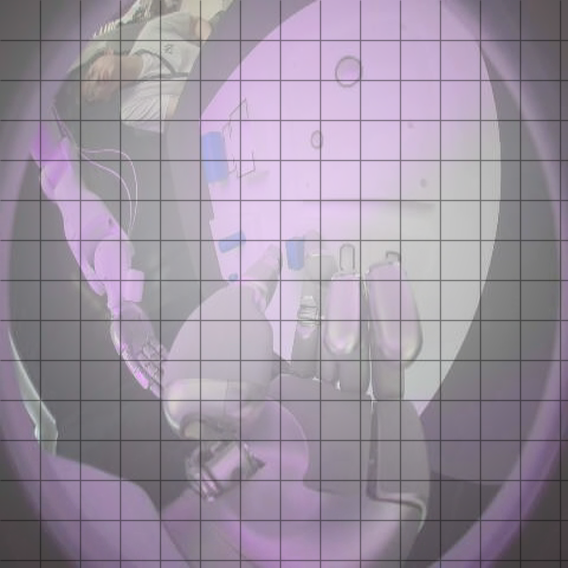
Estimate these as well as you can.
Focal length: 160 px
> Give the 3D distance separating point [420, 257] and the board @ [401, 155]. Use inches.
about 2.3 inches
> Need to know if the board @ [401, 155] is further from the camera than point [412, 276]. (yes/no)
no
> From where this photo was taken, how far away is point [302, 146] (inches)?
about 4.6 inches
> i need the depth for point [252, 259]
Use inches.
about 8.6 inches
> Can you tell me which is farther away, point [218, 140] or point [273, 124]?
point [218, 140]
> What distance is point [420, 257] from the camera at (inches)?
about 3.5 inches
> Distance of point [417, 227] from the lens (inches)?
about 3.4 inches
